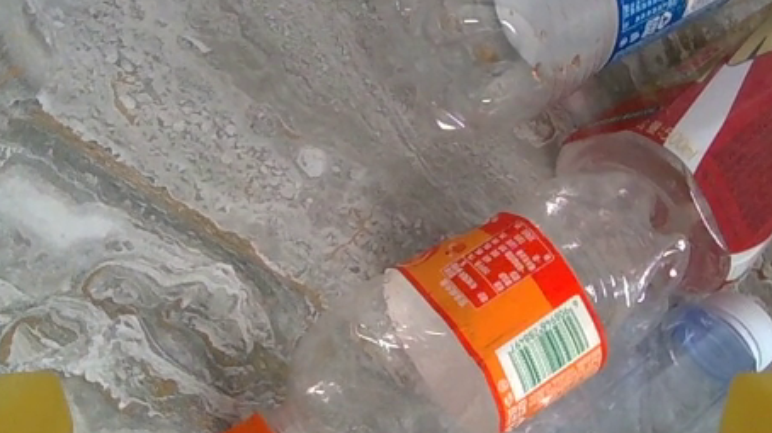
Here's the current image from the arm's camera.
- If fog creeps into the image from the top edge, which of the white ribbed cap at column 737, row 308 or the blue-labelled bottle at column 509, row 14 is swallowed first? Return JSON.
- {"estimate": "the blue-labelled bottle"}
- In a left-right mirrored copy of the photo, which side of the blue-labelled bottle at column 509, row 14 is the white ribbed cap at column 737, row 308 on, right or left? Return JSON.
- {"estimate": "left"}
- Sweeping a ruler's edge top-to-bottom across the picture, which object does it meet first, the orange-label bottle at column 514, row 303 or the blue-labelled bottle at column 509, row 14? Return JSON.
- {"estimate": "the blue-labelled bottle"}
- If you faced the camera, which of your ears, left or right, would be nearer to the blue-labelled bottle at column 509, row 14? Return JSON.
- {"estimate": "left"}
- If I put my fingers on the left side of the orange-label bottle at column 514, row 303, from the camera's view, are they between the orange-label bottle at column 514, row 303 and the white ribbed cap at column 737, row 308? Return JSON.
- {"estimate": "no"}
